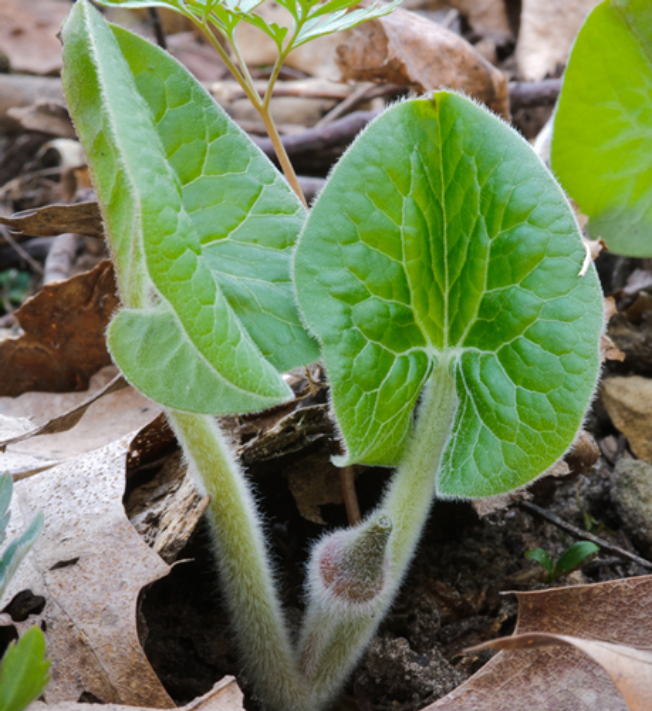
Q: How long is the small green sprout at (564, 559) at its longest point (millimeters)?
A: I make the small green sprout at (564, 559) about 14 millimeters.
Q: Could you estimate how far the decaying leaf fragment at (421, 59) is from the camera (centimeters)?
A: 33.0 centimeters from the camera.
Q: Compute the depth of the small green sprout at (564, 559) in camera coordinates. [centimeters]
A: Approximately 21.6 centimeters.
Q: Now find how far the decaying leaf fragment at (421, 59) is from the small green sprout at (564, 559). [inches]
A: My estimate is 6.8 inches.
